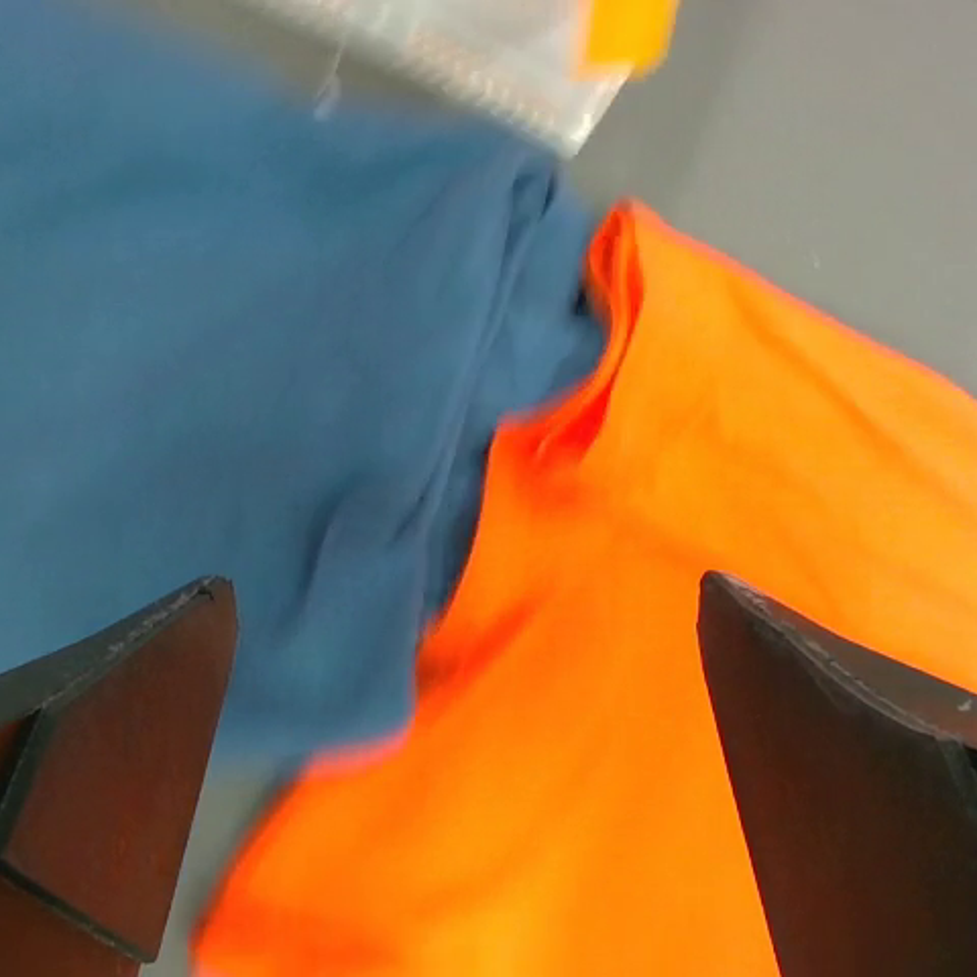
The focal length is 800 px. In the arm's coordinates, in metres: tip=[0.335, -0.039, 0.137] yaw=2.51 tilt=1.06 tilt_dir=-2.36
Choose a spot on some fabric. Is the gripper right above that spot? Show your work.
Fabric: at (550, 833)
Where the gripper would land: (394, 601)
Error right in the image ≈ 0.060 m
Error up in the image ≈ -0.074 m
Image right, in the arm's axes = (cos(yaw), sin(yaw)) = (cos(2.51), sin(2.51)) = (-0.807, 0.590)
Image up, in the arm's axes = (-sin(yaw), cos(yaw)) = (-0.590, -0.807)
Move = error right · image right + error up · image up = 0.060 · (-0.807, 0.590) + (-0.074) · (-0.590, -0.807) = (-0.005, 0.095) m
Target = tip + move = (0.335, -0.039) + (-0.005, 0.095) = (0.330, 0.056) m
Length of the move = √((-0.005)² + 0.095²) = 0.095 m
Lined up (within 0.02 m)? 0.095 ≥ 0.02, so no
